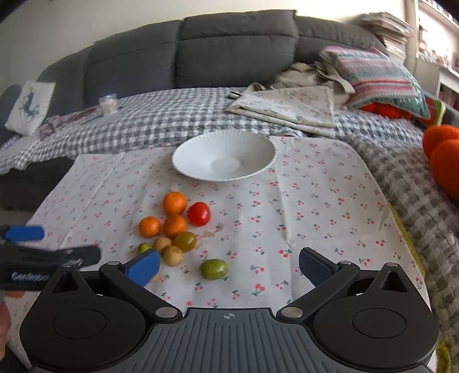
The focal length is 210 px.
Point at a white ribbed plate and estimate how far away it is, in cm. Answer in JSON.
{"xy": [227, 154], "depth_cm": 49.3}
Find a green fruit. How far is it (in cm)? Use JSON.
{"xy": [212, 268], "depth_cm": 25.4}
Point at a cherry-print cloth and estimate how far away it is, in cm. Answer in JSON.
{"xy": [319, 198], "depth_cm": 36.5}
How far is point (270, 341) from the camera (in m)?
0.046
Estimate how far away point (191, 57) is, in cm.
87.4
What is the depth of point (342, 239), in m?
0.290
